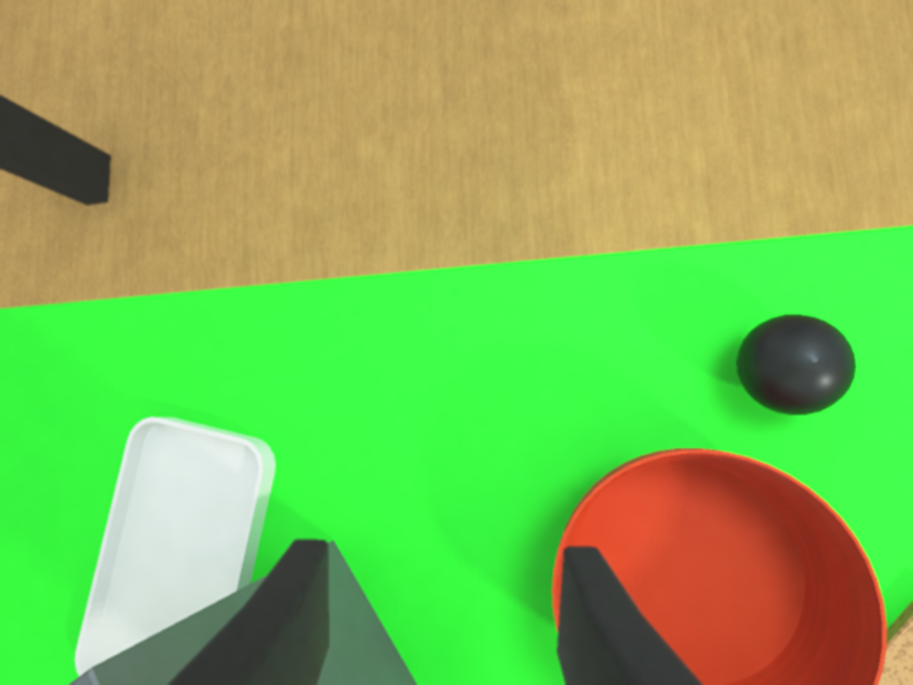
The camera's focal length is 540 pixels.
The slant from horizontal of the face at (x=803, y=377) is 21°.
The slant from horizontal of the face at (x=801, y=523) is 74°.
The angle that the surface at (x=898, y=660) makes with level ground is 0°.
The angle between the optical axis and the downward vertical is 15°.
